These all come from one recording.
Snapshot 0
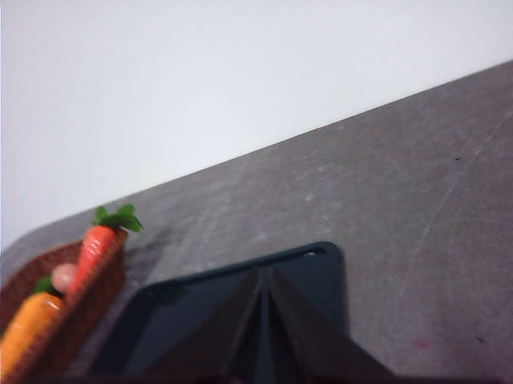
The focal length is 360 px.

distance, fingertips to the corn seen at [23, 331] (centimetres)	40.6
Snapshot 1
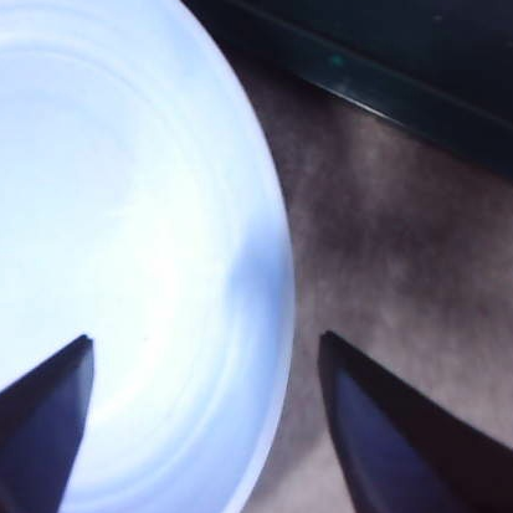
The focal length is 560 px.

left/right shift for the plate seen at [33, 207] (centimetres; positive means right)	-5.6
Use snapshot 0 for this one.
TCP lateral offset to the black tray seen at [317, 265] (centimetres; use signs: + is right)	5.4
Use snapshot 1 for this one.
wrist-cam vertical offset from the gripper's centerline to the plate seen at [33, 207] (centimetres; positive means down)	-1.0
